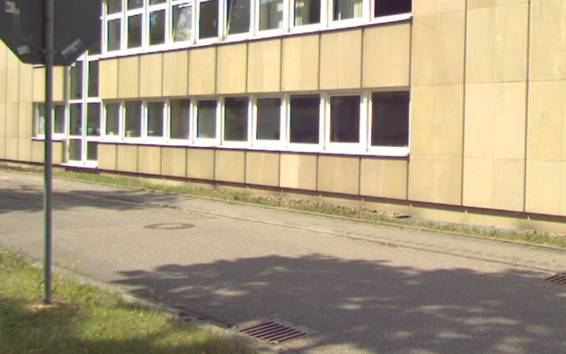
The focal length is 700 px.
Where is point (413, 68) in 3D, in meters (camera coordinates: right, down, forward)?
(2.44, -1.93, 12.84)

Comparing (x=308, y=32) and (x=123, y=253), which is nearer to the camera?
(x=123, y=253)

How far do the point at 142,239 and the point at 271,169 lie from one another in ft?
20.3

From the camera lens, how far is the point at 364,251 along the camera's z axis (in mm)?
9350

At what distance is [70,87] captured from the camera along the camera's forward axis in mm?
24068

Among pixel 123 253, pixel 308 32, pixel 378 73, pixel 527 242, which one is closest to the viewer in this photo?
pixel 123 253

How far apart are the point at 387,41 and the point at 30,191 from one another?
9779 mm

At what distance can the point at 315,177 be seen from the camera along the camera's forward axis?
14.9 m

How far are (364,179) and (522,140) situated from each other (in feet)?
11.7

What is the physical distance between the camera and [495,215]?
38.4 ft

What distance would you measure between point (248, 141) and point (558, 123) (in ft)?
26.0

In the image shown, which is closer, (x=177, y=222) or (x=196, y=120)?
(x=177, y=222)

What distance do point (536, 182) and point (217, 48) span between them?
9.16 m

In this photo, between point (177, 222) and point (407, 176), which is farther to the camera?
point (407, 176)

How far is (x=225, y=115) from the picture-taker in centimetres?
1755

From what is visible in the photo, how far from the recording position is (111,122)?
73.5ft

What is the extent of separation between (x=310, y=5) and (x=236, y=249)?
32.4ft

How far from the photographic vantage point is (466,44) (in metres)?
11.9

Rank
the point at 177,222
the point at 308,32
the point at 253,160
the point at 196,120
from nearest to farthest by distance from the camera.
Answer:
the point at 177,222, the point at 308,32, the point at 253,160, the point at 196,120

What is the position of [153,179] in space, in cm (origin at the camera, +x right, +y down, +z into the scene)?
(-355, 4, 1985)

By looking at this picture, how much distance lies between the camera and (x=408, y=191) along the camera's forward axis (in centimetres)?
1300

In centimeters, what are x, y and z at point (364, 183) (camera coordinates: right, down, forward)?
(163, 12, 1382)

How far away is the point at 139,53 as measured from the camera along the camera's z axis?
20.1 metres
